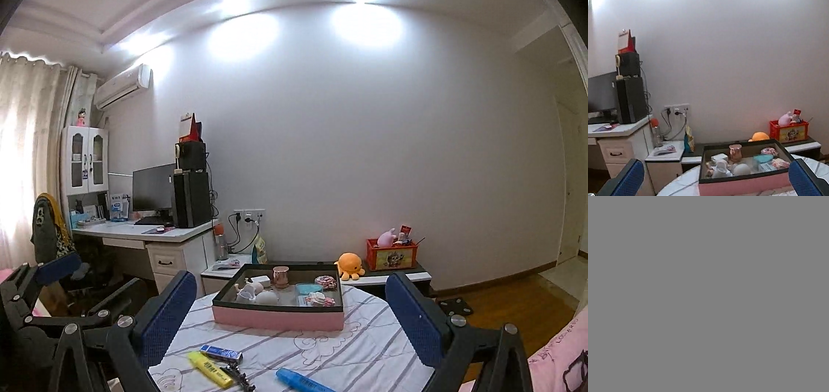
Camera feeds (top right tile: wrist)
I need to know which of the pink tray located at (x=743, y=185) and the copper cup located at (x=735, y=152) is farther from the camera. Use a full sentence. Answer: As for the pink tray located at (x=743, y=185) and the copper cup located at (x=735, y=152), the farther away is the copper cup.
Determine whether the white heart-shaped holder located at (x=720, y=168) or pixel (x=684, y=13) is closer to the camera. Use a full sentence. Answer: Out of the white heart-shaped holder located at (x=720, y=168) and pixel (x=684, y=13), closest to the camera is the white heart-shaped holder located at (x=720, y=168).
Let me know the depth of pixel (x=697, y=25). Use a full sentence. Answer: By my estimate, pixel (x=697, y=25) is 5.0 ft from the camera.
